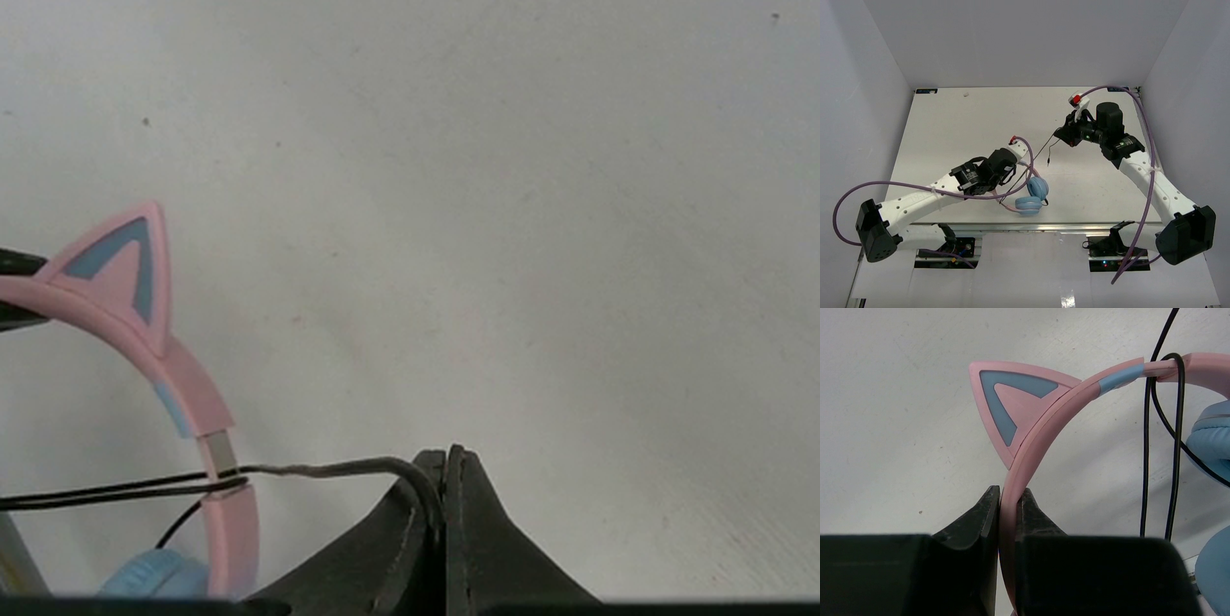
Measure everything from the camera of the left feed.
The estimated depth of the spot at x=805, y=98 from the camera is forty-two centimetres.
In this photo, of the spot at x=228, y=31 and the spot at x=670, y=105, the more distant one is the spot at x=228, y=31.
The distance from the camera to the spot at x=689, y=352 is thirty-eight centimetres.
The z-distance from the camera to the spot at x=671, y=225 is forty-one centimetres.
